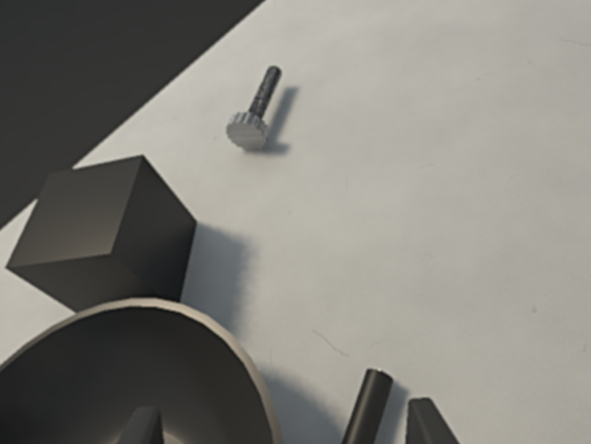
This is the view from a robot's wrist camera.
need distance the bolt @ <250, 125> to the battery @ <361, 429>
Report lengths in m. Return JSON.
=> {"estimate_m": 0.165}
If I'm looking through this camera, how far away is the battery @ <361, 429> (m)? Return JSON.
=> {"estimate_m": 0.157}
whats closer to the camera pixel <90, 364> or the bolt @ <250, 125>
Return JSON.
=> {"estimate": "pixel <90, 364>"}
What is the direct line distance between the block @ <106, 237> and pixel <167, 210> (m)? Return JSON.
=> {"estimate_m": 0.043}
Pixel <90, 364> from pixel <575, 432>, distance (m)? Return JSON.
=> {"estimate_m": 0.183}
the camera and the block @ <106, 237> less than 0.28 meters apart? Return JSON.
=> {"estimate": true}
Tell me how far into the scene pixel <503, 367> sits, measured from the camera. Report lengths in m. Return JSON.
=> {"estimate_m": 0.165}
